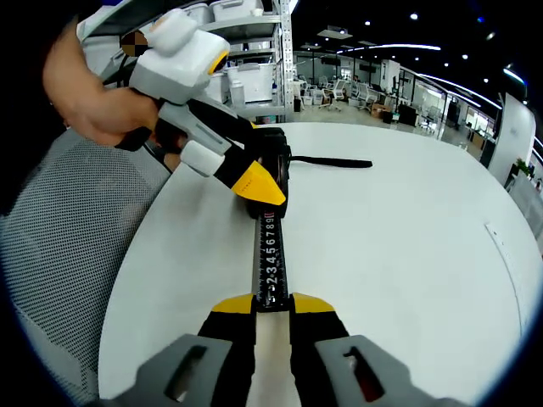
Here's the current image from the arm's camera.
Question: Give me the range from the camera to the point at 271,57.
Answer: ~174.9cm.

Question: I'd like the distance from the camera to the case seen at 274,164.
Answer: ~18.1cm.

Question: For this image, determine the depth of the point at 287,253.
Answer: ~16.5cm.

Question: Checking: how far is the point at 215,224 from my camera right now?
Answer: ~19.9cm.

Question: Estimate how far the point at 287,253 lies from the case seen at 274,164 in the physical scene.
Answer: ~9.0cm.

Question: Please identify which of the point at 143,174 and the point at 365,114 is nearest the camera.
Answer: The point at 143,174.

